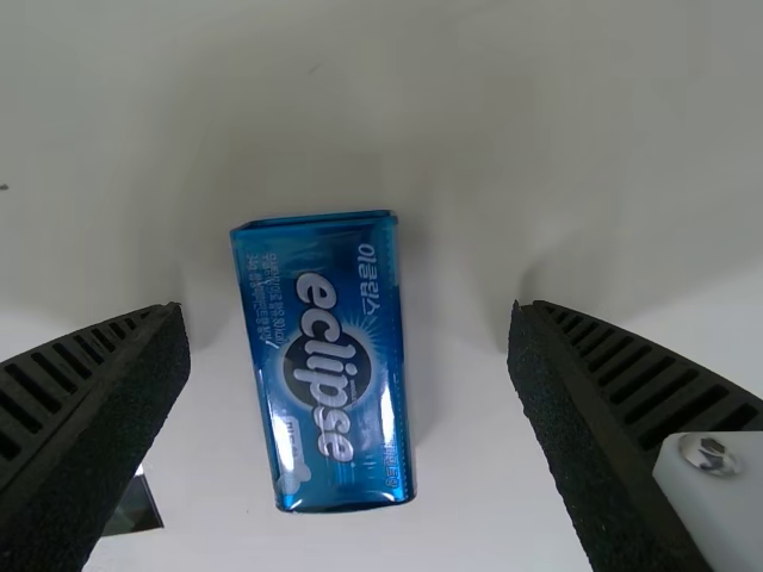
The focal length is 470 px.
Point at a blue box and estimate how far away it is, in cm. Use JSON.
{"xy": [318, 285], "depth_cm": 11.2}
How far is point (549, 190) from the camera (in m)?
0.127
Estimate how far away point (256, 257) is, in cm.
11.1
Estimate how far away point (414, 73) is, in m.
0.118
